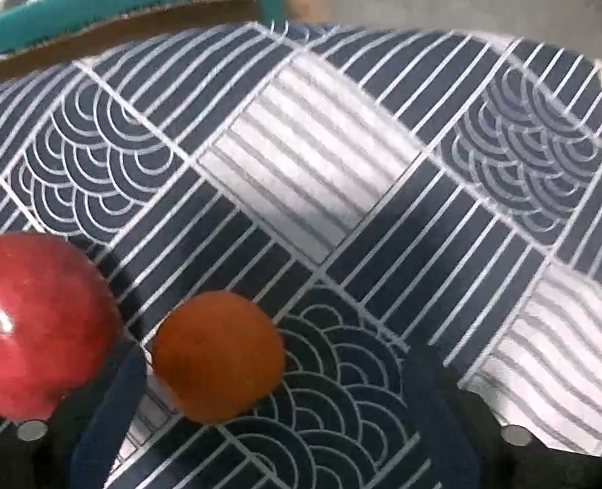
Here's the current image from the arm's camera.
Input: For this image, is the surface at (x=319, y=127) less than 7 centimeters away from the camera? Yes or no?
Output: No
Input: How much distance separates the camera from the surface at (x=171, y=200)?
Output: 17.5 centimeters
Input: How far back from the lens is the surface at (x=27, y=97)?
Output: 17.0 centimeters
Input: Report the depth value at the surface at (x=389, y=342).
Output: 16.0 centimeters
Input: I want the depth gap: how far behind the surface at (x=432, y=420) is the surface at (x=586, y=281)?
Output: 6.7 centimeters
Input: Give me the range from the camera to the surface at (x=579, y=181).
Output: 16.9 centimeters
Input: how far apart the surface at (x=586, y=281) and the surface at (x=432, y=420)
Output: 12.0 centimeters
